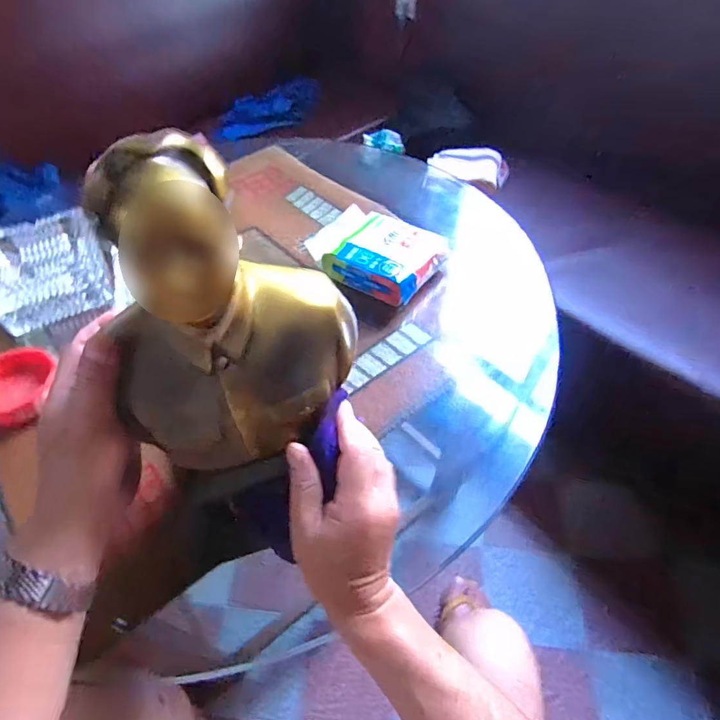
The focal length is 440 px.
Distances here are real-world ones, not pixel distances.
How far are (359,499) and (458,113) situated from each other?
1478 millimetres

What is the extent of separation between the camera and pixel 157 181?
22.2 centimetres

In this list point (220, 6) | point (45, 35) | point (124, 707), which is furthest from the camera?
point (220, 6)

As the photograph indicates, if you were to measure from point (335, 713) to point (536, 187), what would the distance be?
55.51 inches

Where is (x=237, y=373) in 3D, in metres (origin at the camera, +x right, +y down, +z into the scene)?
(-0.085, 0.011, 0.291)

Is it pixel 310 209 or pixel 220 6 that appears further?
pixel 220 6

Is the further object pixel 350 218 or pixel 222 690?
pixel 222 690

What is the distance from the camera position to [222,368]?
11.27 inches

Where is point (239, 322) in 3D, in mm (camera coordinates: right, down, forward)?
(-82, -23, 287)

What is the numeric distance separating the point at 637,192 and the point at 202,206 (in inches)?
45.28

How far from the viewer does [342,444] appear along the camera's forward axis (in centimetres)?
30.9

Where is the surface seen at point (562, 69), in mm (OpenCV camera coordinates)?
(502, -726, 1235)

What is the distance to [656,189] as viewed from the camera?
1.05 metres

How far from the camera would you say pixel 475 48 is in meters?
1.38

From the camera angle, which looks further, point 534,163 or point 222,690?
point 534,163

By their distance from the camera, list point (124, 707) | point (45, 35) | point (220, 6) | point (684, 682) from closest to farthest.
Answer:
point (124, 707) → point (684, 682) → point (45, 35) → point (220, 6)

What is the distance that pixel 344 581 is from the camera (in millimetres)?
296

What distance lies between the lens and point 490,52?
135.2cm

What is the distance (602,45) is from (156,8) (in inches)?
48.39

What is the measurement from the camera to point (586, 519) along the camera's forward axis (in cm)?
96.9

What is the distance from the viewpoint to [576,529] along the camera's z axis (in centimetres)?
99.1

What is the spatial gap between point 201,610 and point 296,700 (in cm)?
25.1

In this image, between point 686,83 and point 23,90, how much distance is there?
160.6 cm
